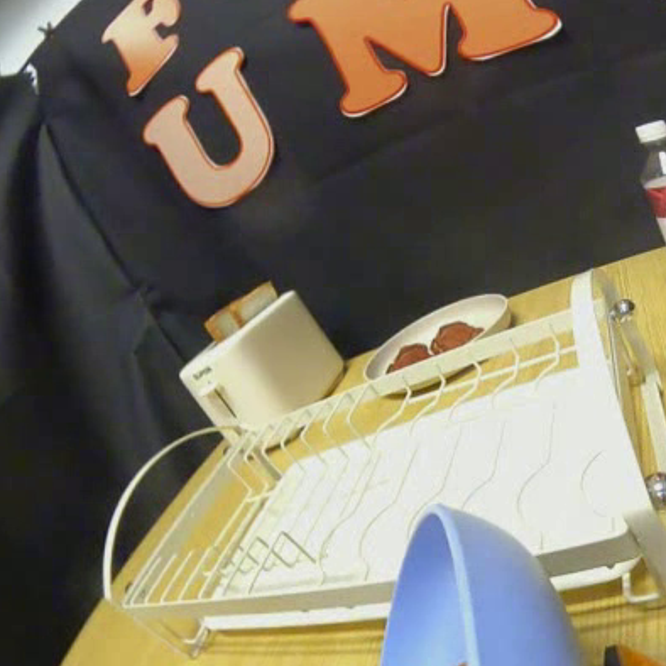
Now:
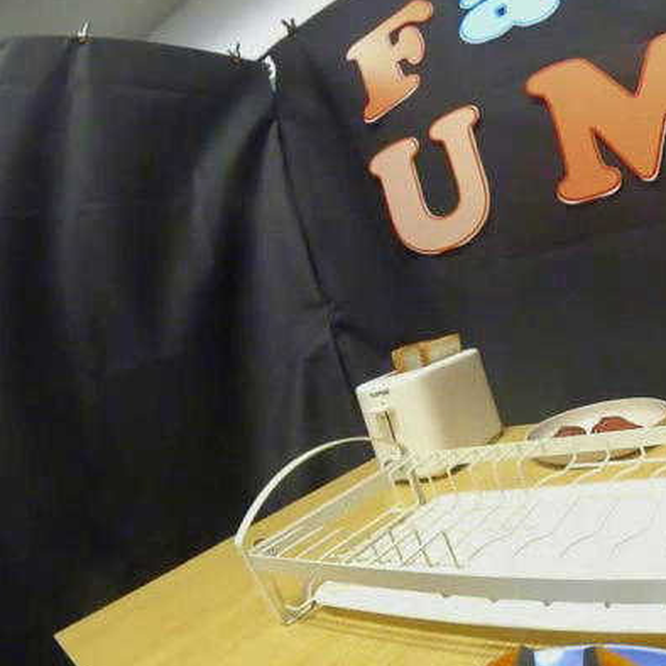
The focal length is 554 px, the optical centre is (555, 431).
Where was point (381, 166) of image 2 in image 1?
[154, 133]
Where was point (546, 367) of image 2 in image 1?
[373, 284]
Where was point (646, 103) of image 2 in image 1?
[421, 1]
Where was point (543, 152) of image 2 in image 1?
[318, 74]
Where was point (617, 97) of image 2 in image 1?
[389, 1]
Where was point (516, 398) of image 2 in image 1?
[350, 324]
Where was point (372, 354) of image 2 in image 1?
[195, 324]
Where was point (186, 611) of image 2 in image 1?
[117, 656]
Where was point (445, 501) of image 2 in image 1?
[293, 474]
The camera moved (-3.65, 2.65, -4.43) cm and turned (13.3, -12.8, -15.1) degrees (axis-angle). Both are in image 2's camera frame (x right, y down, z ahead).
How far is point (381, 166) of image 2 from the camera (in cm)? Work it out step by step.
In image 1: (154, 133)
Lens distortion: too large to triangulate
Depth by eye: about 97.8 cm
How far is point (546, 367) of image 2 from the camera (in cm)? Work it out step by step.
In image 1: (373, 284)
Lens distortion: too large to triangulate
Depth by eye: about 97.5 cm
